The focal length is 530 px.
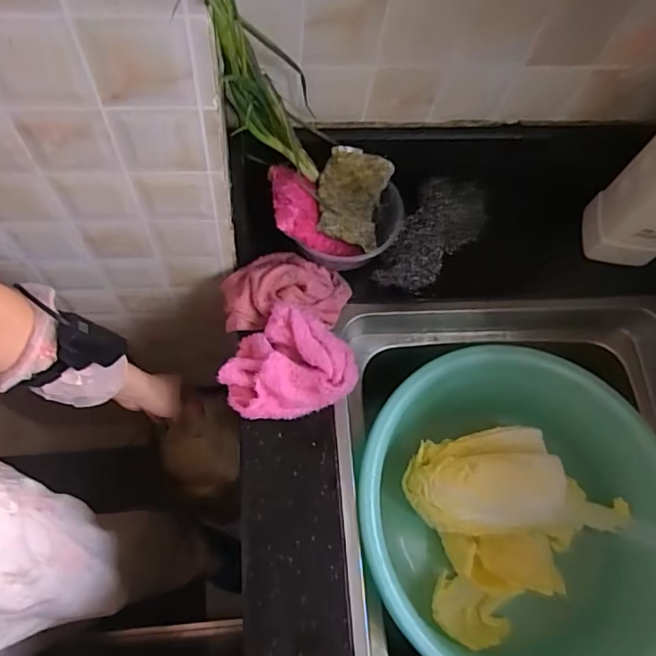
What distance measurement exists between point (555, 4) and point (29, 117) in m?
0.459

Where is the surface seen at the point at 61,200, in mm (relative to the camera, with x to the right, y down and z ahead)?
(-257, -120, 497)

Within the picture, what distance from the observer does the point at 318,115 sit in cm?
60.1

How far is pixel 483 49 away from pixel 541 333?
1.119ft

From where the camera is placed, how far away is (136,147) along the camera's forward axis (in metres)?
0.448

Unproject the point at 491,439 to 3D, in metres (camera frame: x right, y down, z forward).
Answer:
(0.196, 0.139, 0.650)

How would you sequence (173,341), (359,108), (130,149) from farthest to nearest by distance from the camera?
(173,341)
(359,108)
(130,149)

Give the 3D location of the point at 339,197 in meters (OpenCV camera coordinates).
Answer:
(0.010, -0.149, 0.632)

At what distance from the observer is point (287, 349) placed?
59.1 centimetres

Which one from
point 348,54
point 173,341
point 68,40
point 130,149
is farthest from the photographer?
point 173,341

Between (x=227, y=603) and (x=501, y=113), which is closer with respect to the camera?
(x=501, y=113)

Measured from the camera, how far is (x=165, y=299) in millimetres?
698

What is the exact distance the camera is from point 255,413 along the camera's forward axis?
55.7 centimetres

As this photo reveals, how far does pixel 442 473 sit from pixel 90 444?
0.971m

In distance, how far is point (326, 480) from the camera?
55.5 cm

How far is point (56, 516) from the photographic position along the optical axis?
56.5 cm

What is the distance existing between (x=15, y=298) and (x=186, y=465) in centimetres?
67.6

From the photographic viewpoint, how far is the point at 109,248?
0.577 meters

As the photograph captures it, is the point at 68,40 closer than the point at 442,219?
Yes

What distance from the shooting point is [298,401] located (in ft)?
1.847

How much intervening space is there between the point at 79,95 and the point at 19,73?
40 millimetres

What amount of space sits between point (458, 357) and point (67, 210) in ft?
1.506
